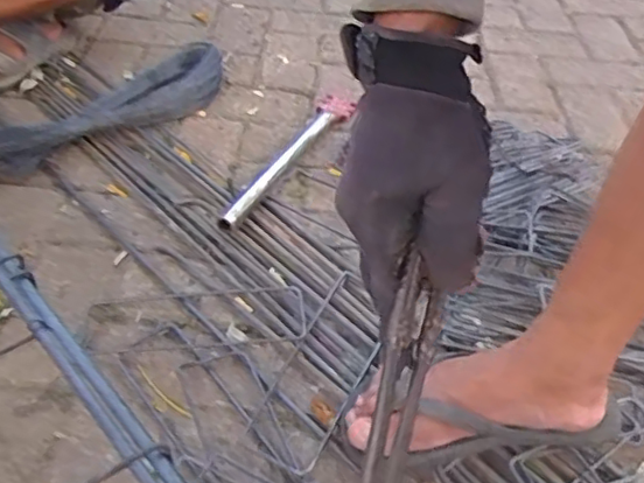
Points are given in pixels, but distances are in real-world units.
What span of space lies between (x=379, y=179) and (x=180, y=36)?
37.21 inches

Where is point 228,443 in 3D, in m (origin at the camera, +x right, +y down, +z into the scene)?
(-0.089, 0.189, 0.657)

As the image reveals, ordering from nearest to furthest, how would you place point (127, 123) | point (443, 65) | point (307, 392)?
1. point (443, 65)
2. point (307, 392)
3. point (127, 123)

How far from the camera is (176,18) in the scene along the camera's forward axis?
1259 mm

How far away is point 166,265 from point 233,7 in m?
0.708

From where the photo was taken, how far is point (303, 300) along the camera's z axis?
76.5cm

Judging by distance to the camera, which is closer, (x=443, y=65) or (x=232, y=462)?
(x=443, y=65)

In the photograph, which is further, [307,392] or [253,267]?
[253,267]

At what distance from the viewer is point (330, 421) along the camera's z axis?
67.8 cm

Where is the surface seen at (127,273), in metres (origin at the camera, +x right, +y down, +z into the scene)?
(-0.225, 0.037, 0.790)

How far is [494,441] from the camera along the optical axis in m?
0.652

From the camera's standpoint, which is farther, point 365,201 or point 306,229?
point 306,229

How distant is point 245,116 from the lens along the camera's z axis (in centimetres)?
104.7

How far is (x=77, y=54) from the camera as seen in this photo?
110.8 centimetres

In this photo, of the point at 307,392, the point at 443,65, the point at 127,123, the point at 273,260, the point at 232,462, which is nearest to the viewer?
the point at 443,65

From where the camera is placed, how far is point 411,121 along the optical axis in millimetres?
345

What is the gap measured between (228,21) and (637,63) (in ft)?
2.471

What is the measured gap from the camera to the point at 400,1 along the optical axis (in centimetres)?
34.3

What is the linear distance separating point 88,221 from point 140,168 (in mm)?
110

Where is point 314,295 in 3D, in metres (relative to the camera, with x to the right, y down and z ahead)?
(-0.009, 0.060, 0.771)

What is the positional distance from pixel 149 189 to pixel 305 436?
1.234ft

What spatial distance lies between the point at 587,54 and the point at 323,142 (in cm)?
62.1

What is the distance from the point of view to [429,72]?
1.123 feet
